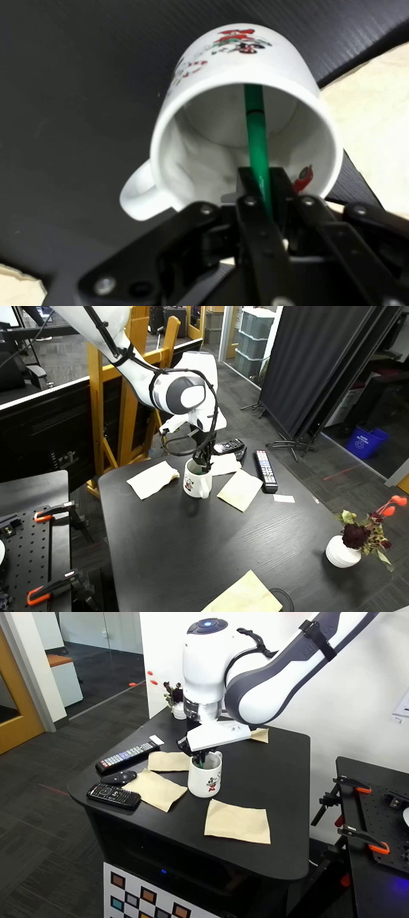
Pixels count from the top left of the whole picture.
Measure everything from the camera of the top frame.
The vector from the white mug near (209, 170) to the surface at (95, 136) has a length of 113 mm.
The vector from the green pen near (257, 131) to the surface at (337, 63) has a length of 95 mm.
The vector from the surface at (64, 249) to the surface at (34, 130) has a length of 146 mm.
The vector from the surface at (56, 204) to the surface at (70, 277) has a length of 112 mm.
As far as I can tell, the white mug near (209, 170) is 210 mm from the camera.
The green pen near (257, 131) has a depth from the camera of 175 mm.
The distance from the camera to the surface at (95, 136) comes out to 265 mm.
